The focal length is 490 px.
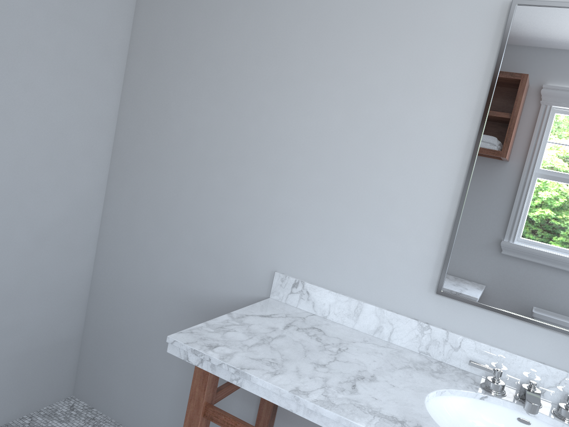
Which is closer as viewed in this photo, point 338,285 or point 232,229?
point 338,285

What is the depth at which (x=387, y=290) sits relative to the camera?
5.85 feet

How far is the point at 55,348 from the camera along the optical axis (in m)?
2.37

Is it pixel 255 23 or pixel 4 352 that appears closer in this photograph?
pixel 255 23

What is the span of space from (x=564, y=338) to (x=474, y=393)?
1.11ft

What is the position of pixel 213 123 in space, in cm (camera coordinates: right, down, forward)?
(-30, -38, 211)

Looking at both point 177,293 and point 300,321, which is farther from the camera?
point 177,293

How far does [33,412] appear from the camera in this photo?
7.72ft

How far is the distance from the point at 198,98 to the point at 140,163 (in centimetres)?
43

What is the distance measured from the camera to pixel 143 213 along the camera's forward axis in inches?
90.5

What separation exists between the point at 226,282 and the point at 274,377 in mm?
824

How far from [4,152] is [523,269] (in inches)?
75.6

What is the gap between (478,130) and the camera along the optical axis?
5.34 ft

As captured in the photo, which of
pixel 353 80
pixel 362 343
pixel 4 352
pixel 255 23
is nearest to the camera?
pixel 362 343

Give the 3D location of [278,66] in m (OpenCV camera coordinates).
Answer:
(-0.02, -0.58, 1.96)

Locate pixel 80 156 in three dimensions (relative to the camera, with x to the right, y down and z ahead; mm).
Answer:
(-923, -257, 2227)

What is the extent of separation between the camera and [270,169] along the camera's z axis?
1.99 m

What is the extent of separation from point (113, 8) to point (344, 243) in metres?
1.46

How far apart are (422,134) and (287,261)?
706 millimetres

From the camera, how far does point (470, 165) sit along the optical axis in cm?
161

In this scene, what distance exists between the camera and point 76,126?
85.4 inches

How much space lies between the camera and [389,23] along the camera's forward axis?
1.75 m

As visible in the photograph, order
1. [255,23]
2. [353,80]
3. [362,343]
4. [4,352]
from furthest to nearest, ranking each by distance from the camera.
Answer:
[4,352]
[255,23]
[353,80]
[362,343]
